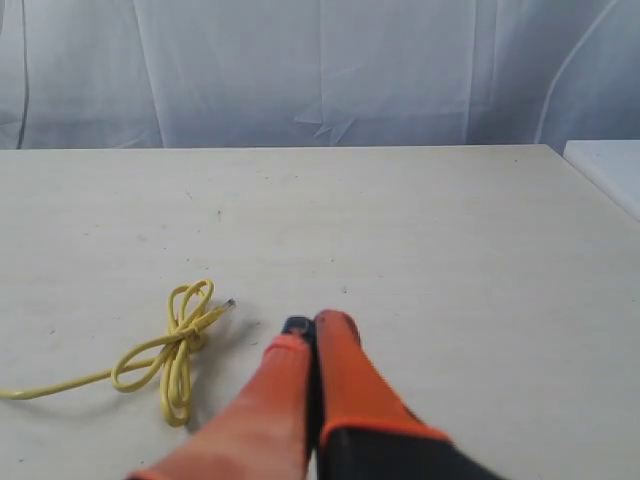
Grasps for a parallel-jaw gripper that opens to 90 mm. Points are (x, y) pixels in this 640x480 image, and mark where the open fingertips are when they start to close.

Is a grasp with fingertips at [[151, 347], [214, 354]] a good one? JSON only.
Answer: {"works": true}

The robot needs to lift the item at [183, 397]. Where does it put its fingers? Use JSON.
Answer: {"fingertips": [[141, 332], [221, 357]]}

